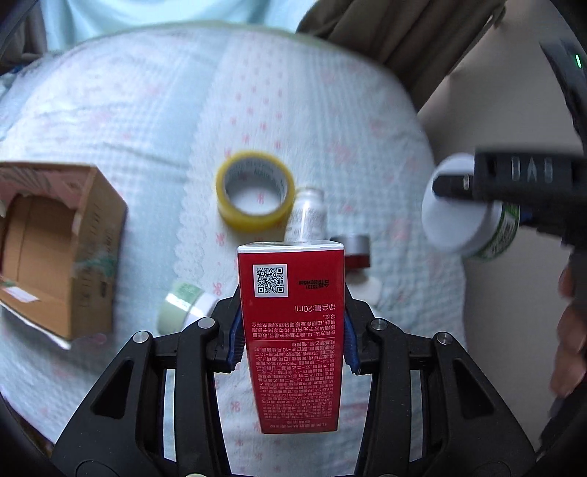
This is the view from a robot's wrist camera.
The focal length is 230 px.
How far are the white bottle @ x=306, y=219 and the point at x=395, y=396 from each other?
21.9 centimeters.

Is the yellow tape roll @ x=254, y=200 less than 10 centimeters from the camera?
No.

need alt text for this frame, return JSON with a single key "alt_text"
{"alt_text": "A black gripper holds a red carton above a pale patterned bedspread with scattered household items, while a second gripper is visible on the right."}

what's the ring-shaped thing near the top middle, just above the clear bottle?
a yellow tape roll

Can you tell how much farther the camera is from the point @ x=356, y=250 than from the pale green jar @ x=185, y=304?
8.1 centimeters.

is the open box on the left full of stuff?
No, it looks empty inside.

